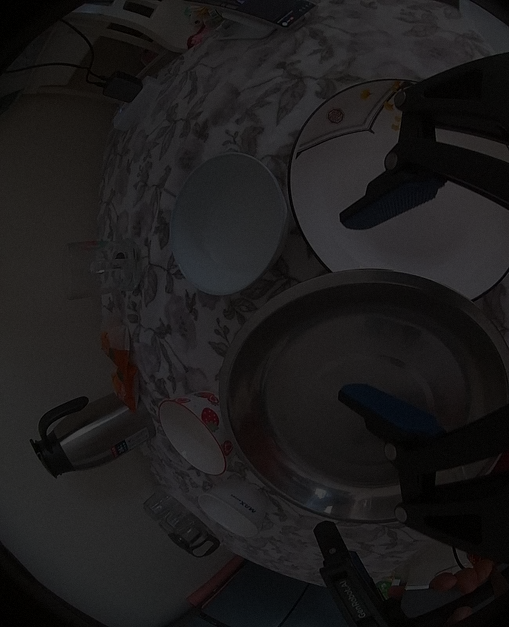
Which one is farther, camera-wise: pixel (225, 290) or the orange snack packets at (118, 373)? the orange snack packets at (118, 373)
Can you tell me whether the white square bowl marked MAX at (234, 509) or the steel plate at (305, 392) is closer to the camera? the steel plate
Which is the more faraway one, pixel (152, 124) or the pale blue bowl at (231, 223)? pixel (152, 124)
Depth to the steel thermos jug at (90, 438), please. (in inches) roughly 11.6 in
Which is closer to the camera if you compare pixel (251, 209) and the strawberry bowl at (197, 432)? pixel (251, 209)
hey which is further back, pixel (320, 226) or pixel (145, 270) pixel (145, 270)
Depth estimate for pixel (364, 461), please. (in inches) roughly 7.0 in
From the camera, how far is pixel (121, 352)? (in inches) roughly 13.7 in
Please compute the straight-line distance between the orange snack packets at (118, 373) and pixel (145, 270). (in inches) roughly 8.4 in
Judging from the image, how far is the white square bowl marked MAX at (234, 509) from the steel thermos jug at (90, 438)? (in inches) roughly 11.4 in
